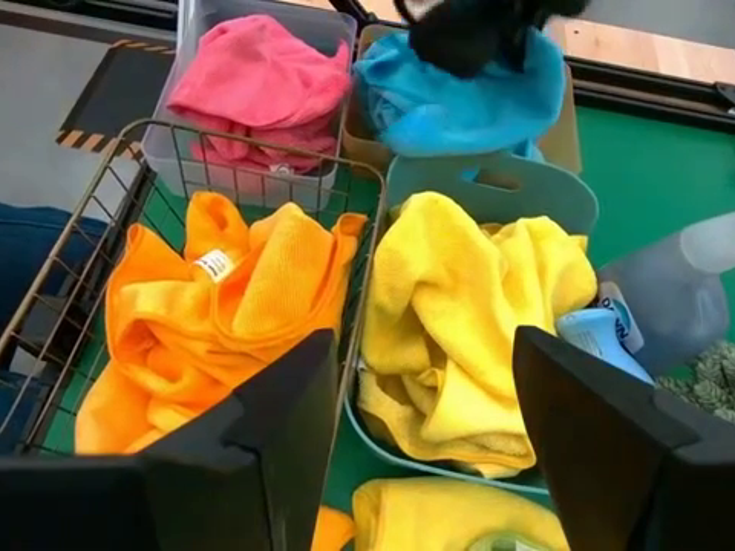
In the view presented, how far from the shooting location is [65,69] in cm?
172.1

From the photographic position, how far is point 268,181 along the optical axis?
1.612ft

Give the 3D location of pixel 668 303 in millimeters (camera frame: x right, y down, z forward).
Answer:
(229, 22, 373)

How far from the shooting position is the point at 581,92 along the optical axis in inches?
26.27

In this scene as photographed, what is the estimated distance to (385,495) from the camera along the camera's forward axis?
1.206 feet

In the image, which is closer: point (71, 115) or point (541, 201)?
point (541, 201)

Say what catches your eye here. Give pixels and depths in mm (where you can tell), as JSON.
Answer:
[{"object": "teal tub", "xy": [552, 182], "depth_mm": 448}, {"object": "green wire basket", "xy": [69, 312]}]

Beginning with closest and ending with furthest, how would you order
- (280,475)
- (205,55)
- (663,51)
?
(280,475)
(205,55)
(663,51)

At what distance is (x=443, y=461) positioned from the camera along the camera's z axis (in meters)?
0.365

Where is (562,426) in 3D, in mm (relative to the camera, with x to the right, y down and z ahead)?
(33, 25, 82)

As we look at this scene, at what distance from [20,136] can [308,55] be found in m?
1.470

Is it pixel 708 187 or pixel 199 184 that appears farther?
pixel 708 187

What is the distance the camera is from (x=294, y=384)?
0.077 meters

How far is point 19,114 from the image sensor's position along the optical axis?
1606 millimetres

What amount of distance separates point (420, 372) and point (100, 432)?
0.226 metres

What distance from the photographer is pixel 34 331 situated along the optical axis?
1.274 feet

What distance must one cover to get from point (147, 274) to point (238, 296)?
105mm

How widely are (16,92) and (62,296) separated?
1.641 metres
